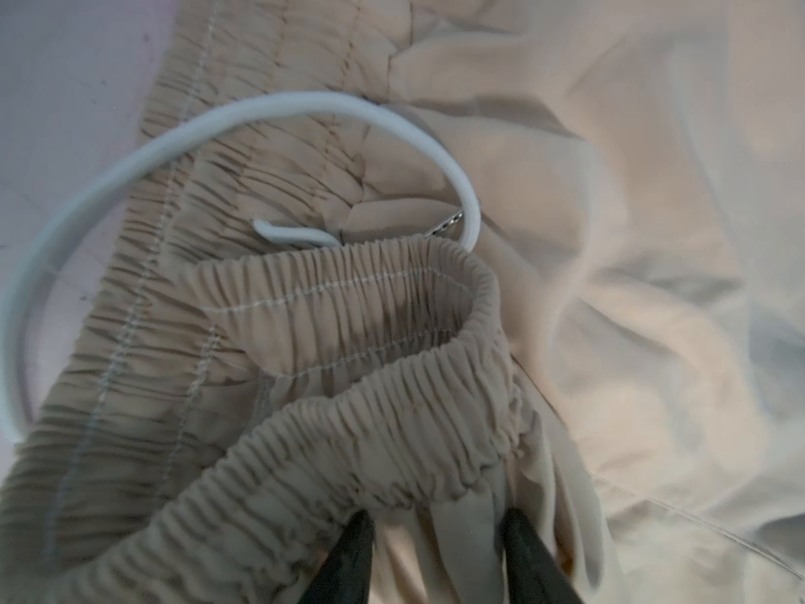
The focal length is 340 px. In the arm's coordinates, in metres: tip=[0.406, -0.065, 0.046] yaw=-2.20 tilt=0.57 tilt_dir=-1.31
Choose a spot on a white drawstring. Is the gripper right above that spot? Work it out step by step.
White drawstring: pixel (87, 208)
Spot straight below the gripper: (433, 524)
Gap right in the image ≈ -0.086 m
Gap up in the image ≈ 0.082 m
Image right, in the arm's axes = (cos(yaw), sin(yaw)) = (cos(-2.20), sin(-2.20)) = (-0.589, -0.808)
Image up, in the arm's axes = (-sin(yaw), cos(yaw)) = (0.808, -0.589)
Move = gap right · image right + gap up · image up = -0.086 · (-0.589, -0.808) + 0.082 · (0.808, -0.589) = (0.117, 0.021) m
Target = tip + move = (0.406, -0.065) + (0.117, 0.021) = (0.523, -0.044) m
Length of the move = √(0.117² + 0.021²) = 0.119 m
Lined up (within 0.02 m)? 0.119 ≥ 0.02, so no
